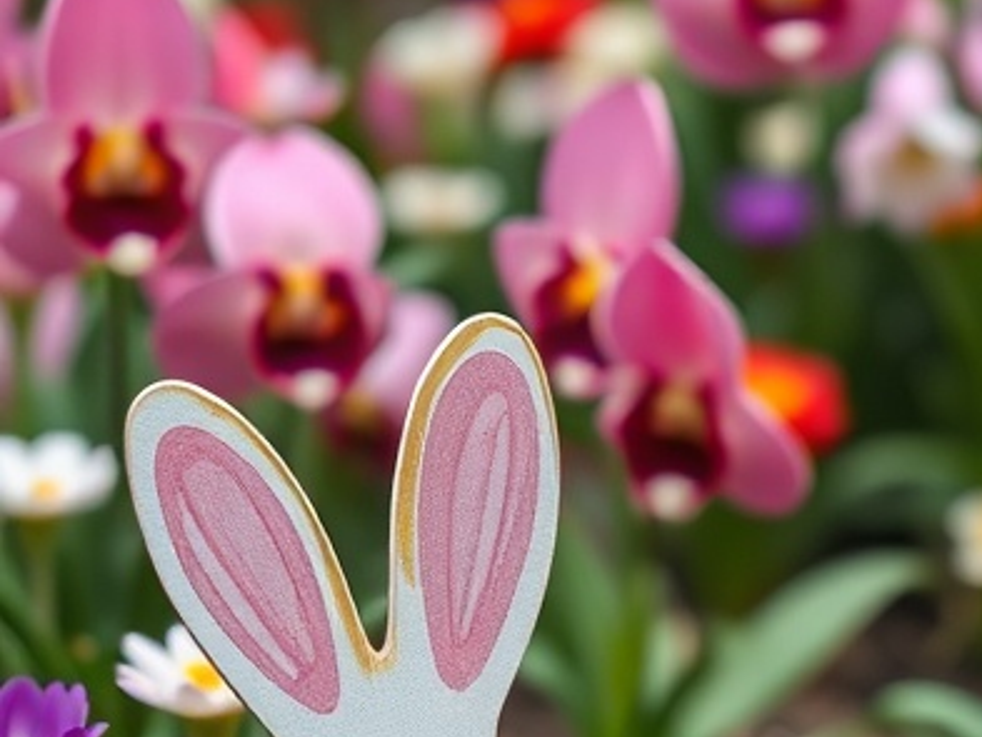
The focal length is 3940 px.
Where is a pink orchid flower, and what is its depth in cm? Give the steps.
Pixel: (590, 226)
Opposite edges: (555, 388), (640, 83)
Span in pixels = √((640 - 555)² + (388 - 83)²) = 317 px
Real span ≈ 8.4 cm
Distance from the camera = focal length × real span / span in pixels = 3940 × 8.4 / 317 = 104.4 cm
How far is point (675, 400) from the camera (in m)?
1.03
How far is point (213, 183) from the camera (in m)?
1.03
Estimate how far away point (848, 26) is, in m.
1.15
